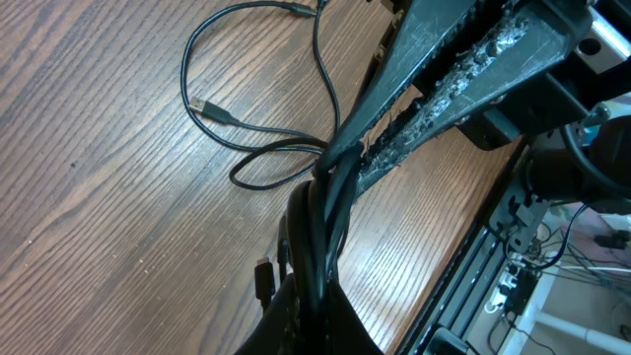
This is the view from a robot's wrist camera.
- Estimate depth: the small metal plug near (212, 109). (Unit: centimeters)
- That's 31.7 centimeters.
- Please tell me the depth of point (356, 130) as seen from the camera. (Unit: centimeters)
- Point (356, 130) sits about 9.6 centimeters away.
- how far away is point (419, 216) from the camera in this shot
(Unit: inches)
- It's roughly 15.0 inches from the lens.
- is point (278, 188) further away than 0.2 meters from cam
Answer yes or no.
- yes
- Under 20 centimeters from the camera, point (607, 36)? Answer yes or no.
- yes
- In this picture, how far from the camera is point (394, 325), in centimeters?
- Maybe 36.5 centimeters.
